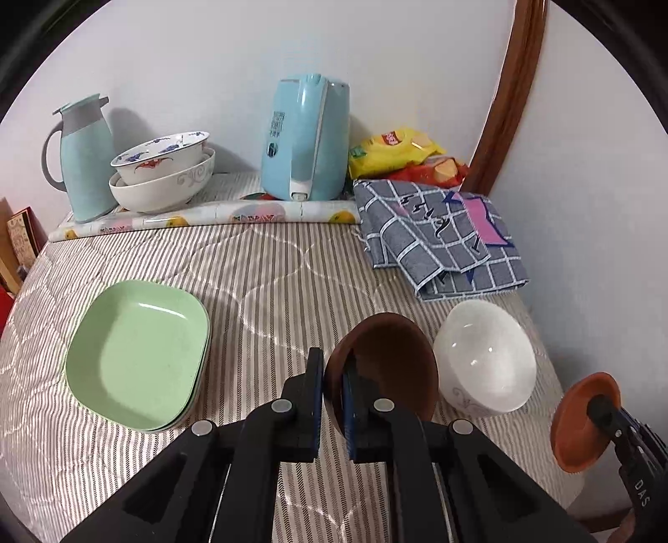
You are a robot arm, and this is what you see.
From the viewpoint of this photo, point 394,259 is 13 inches away.
The camera is separated from point 353,415 by 3 inches.
In the real scene, point 266,125 and point 448,237 are separated by 15 inches, point to point.
Relative to the camera, point 266,125 sits at a depth of 16 inches.
Point 218,315 is at a depth of 10 inches.
The z-distance from the camera to point 326,234 is 14 inches.
